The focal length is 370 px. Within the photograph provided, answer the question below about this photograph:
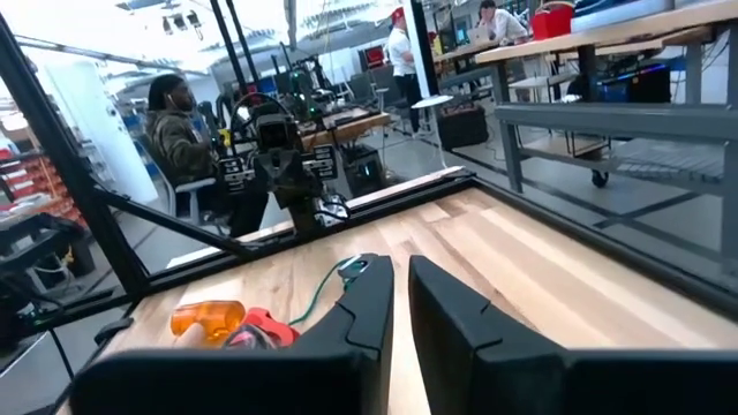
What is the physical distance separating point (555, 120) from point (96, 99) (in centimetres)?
564.8

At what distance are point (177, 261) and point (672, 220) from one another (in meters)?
2.187

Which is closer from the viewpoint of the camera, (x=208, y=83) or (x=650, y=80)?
(x=650, y=80)

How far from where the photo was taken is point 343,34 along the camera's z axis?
15.854ft

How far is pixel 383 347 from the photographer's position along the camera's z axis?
6.4 centimetres

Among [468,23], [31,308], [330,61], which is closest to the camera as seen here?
[31,308]

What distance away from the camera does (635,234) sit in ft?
5.974

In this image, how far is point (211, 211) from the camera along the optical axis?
8.827 ft

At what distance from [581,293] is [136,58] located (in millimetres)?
6134

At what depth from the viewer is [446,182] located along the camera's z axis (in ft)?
2.787

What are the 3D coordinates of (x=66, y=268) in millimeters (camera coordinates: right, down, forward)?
(-2753, 582, 3397)

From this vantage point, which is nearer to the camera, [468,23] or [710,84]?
[710,84]

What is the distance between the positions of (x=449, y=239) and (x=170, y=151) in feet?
7.886

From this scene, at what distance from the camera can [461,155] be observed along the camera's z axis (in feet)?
13.133

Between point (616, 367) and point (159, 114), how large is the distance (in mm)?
2949

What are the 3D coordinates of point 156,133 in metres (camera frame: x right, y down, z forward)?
(-1.409, -0.478, 2.489)

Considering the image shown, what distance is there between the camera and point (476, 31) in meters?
5.108

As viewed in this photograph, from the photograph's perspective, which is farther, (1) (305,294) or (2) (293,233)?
(2) (293,233)

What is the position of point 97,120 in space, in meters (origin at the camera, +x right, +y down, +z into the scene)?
(-3.626, -1.132, 4.993)

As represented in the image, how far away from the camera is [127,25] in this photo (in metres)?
4.914

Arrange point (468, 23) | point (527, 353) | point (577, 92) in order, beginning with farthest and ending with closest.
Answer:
point (468, 23) → point (577, 92) → point (527, 353)

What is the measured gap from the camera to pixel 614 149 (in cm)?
162.4

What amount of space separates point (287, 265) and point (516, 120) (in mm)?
1675
